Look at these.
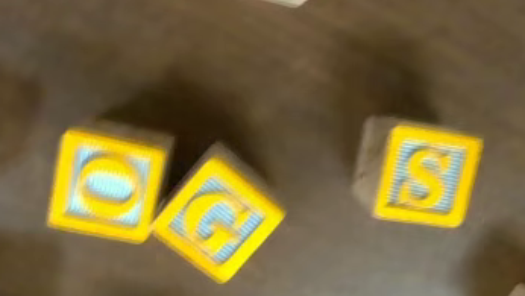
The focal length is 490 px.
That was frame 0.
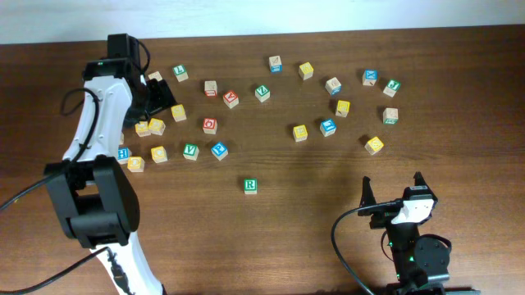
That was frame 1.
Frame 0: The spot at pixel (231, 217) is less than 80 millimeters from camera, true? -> No
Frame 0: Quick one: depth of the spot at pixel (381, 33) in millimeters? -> 180 millimeters
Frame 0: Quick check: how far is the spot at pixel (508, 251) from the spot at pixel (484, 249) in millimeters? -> 11 millimeters
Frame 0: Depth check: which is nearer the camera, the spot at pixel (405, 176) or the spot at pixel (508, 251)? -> The spot at pixel (405, 176)
